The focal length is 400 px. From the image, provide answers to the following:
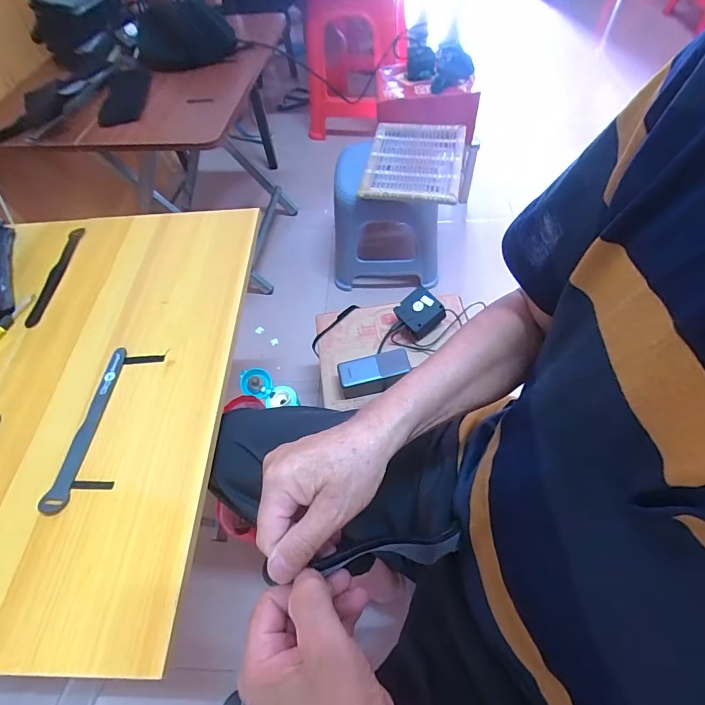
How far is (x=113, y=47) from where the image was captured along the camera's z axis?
3.042 feet

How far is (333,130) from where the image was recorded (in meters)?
1.60

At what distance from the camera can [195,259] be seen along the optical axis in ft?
1.90

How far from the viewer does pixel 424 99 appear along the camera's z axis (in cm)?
106.7

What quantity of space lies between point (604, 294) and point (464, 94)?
3.503 feet

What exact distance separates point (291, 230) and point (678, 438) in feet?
4.13

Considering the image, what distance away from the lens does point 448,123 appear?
1.03 meters

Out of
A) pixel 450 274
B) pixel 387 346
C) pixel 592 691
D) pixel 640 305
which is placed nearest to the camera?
pixel 640 305

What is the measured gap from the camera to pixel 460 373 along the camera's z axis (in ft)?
1.11

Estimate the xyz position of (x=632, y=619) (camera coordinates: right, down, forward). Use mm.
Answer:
(145, 138, 206)

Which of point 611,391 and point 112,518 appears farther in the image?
point 112,518

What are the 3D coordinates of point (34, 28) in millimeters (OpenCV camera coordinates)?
(-698, -711, 876)

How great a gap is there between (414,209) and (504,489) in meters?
0.81

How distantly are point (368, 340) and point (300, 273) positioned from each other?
0.48 meters

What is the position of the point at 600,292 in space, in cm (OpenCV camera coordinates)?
(14.7, -3.5, 23.7)

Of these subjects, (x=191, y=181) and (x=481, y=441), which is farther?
(x=191, y=181)

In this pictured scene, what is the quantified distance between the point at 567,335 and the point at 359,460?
0.17 meters

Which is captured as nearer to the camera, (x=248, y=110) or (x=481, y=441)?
(x=481, y=441)

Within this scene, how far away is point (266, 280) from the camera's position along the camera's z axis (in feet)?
3.86

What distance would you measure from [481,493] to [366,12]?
1.76m

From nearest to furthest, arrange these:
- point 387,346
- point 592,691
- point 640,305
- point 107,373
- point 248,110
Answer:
point 640,305, point 592,691, point 107,373, point 387,346, point 248,110

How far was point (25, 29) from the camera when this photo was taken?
0.87 meters

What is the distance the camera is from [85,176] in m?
0.91
